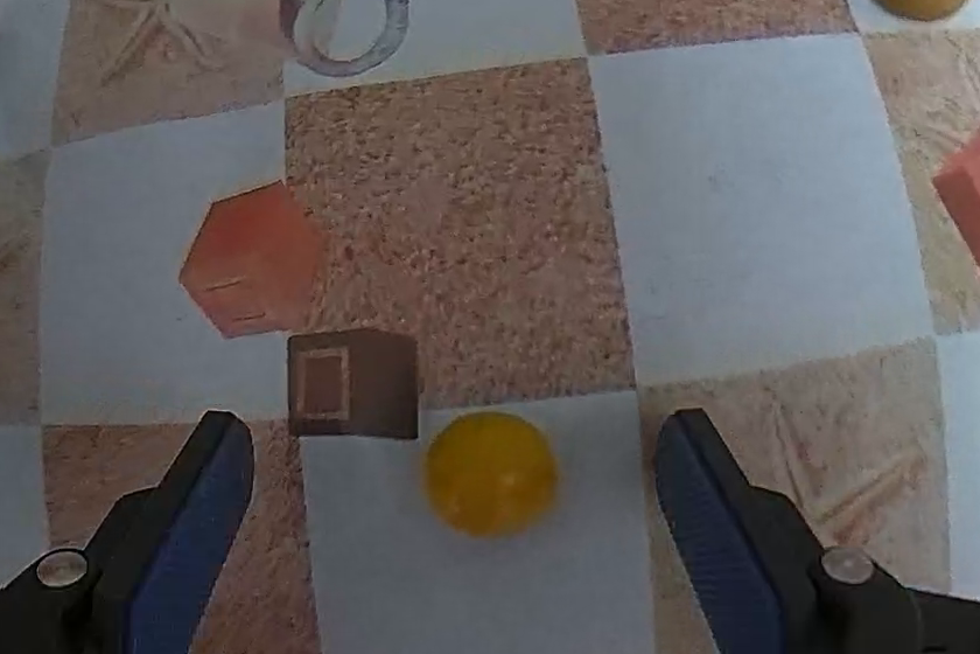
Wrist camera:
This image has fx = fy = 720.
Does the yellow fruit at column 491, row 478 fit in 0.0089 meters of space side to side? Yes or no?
no
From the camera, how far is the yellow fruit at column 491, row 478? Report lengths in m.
0.111
